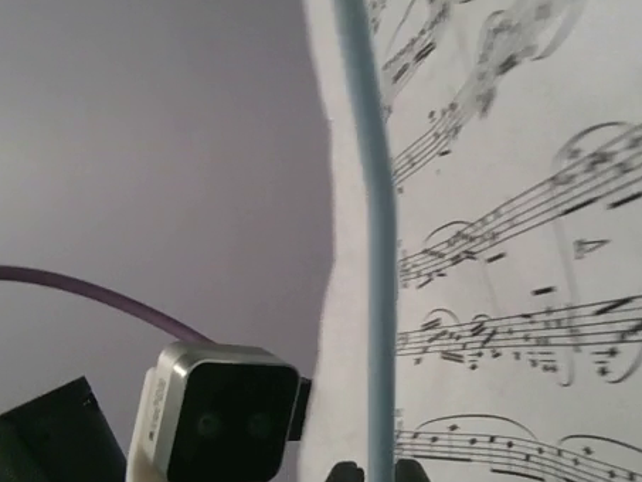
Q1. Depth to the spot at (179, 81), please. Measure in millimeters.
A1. 605

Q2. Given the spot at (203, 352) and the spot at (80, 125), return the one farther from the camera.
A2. spot at (80, 125)

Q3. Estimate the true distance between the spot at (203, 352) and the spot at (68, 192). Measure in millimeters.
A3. 452

